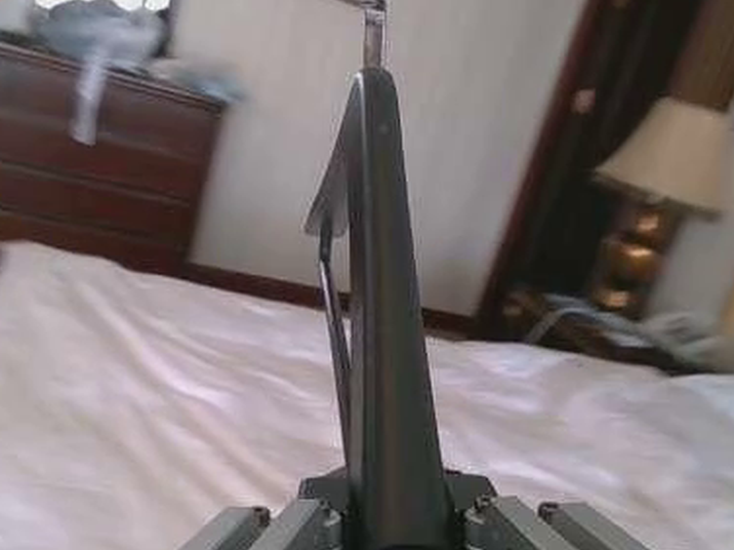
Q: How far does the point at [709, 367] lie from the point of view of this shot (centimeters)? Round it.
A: 237 cm
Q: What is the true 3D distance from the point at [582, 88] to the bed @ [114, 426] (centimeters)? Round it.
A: 327 cm
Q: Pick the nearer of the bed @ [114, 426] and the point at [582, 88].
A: the bed @ [114, 426]
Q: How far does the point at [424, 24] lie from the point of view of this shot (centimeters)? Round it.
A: 355 cm
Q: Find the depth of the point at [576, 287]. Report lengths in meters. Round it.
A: 3.82 m
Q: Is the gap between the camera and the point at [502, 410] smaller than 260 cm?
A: yes
